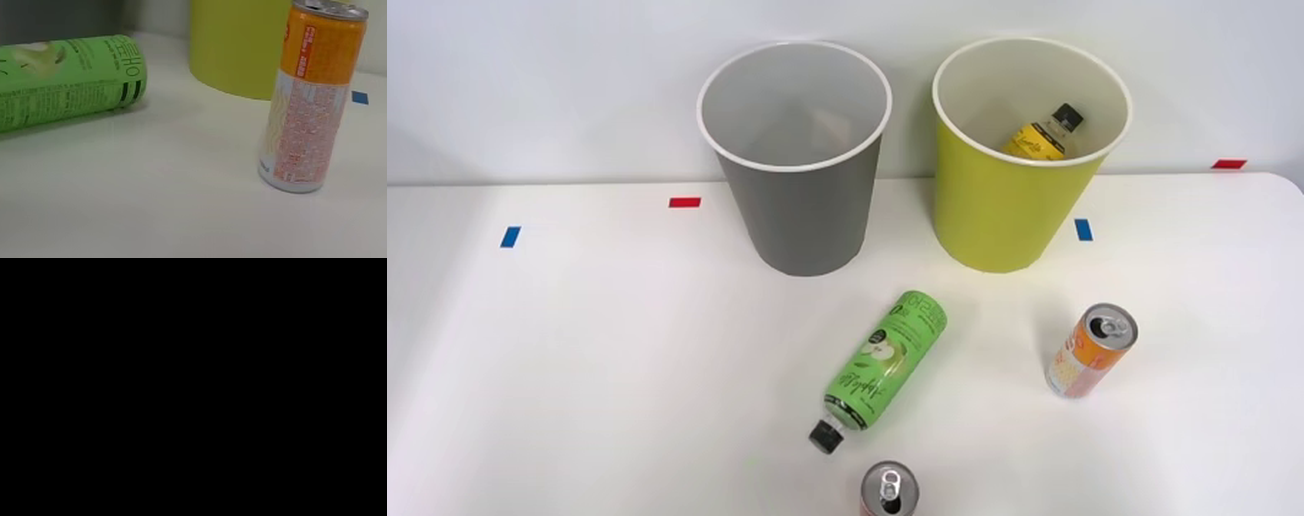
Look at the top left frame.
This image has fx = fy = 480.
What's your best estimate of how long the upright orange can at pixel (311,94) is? The length of the upright orange can at pixel (311,94) is about 13.9 cm.
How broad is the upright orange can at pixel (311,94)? Measured across, the upright orange can at pixel (311,94) comes to 4.9 cm.
